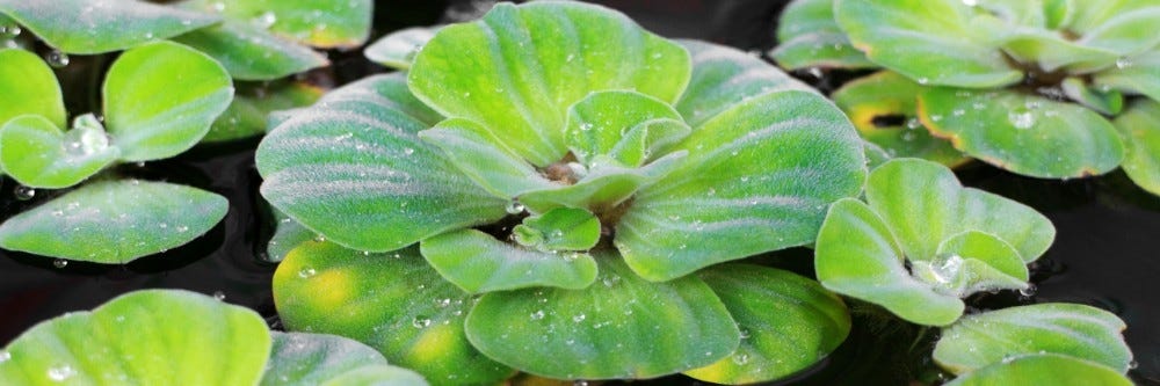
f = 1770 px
- distance the green leaf at [604, 327] and the rosette of green leaves at [926, 242]
Measure in cm.
= 6.5
- Depth of the rosette of green leaves at [926, 242] from the viewer? Measure in cm.
= 32.4
- In the real world, how long is the rosette of green leaves at [926, 242]? Measure in cm.
= 4.3
